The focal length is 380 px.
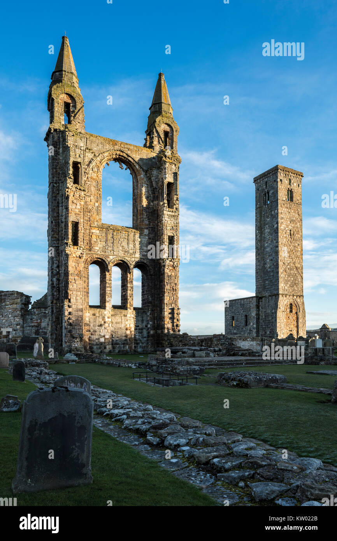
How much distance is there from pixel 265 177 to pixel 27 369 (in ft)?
111

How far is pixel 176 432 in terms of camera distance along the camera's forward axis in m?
5.68

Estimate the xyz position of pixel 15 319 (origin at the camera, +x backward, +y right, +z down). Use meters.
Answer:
(-27.70, -11.21, 3.61)

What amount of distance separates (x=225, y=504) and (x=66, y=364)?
53.0ft

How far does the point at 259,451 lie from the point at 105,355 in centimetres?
2053

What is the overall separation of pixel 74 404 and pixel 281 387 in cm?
788

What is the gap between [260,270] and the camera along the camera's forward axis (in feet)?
133

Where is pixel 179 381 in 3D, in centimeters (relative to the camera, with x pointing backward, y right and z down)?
(-1181, 35, 347)

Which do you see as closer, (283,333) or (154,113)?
(154,113)

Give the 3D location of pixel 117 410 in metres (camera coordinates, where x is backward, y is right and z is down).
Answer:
(-7.28, -0.99, 2.70)

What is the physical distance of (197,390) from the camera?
9.96 meters

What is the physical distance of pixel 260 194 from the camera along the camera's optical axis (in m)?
41.8

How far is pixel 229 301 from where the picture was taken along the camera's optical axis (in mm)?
43031

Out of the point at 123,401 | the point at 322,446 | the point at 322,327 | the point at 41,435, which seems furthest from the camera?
the point at 322,327

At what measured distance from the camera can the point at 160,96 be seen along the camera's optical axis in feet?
102

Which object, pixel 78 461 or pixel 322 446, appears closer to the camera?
pixel 78 461

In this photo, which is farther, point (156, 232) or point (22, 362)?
point (156, 232)

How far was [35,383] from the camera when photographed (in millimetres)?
10820

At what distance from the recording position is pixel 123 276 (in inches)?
1065

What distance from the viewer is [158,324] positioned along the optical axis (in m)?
27.6

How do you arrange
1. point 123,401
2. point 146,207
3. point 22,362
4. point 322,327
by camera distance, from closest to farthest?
point 123,401
point 22,362
point 146,207
point 322,327

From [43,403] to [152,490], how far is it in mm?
1381

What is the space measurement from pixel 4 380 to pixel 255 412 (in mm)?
6888
